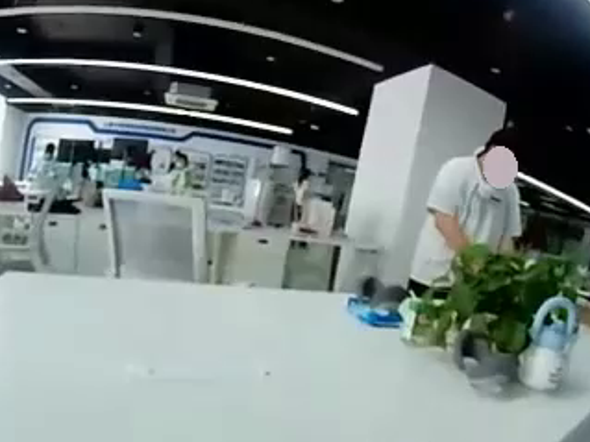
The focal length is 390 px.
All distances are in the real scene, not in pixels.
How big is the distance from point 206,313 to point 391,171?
3135mm

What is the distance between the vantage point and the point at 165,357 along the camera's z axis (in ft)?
2.090

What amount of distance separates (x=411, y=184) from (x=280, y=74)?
260.0 centimetres

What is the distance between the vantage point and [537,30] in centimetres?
239.7

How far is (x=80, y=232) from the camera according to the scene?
2.454m

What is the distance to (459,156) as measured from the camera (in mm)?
3585

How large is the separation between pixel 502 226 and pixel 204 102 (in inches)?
212.01

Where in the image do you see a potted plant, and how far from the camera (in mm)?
[494,296], 745 mm

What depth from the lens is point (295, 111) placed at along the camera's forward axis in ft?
20.066

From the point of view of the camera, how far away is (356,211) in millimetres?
4198

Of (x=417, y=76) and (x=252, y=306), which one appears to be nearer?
(x=252, y=306)

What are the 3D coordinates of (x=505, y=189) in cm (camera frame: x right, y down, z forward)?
(97.4, -18.2, 165.8)

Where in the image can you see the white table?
[50,407]

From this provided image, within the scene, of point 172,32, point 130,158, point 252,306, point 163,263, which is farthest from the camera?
point 130,158

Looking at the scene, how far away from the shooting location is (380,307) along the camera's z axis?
1.034 m

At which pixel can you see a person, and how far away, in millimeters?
(468,211), 1632 millimeters

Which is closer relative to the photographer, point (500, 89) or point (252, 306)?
point (252, 306)

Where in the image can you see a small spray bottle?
(548,350)

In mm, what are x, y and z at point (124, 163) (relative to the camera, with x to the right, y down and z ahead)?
(-2645, -967, 5637)

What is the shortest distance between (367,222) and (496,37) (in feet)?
7.266

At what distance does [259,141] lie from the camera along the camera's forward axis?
20.926ft
